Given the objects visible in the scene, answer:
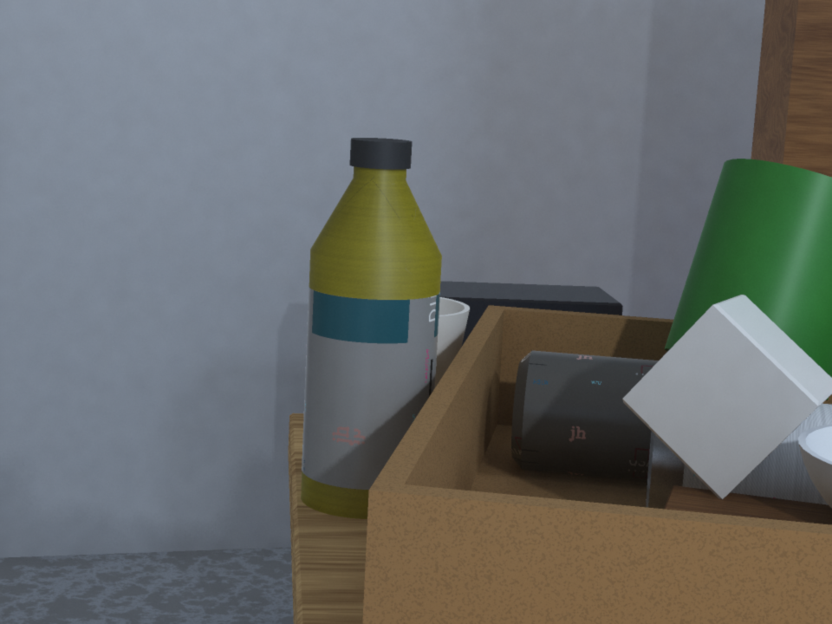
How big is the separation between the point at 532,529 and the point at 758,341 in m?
0.167

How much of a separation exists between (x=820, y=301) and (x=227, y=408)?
8.486 ft

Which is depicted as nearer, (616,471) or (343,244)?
(343,244)

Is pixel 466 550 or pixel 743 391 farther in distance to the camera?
pixel 743 391

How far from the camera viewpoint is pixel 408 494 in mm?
507

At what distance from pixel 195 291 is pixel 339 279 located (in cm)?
252.8

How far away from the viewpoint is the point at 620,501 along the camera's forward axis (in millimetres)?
756

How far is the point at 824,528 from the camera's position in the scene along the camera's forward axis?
49.3 cm

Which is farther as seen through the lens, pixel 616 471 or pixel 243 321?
pixel 243 321

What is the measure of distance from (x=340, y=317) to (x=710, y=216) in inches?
8.76

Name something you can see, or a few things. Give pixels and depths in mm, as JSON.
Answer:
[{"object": "bottle", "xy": [367, 329], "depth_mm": 698}]

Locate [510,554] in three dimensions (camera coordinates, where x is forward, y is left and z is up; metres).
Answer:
(0.505, -0.033, -0.084)

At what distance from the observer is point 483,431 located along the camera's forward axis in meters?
0.809

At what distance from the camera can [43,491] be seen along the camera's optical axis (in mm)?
3184

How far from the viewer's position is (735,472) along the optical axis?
0.621 metres

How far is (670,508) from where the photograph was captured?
0.609m

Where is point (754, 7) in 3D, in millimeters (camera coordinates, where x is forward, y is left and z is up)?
(3395, -785, 707)

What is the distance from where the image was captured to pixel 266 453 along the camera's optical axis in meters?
3.295
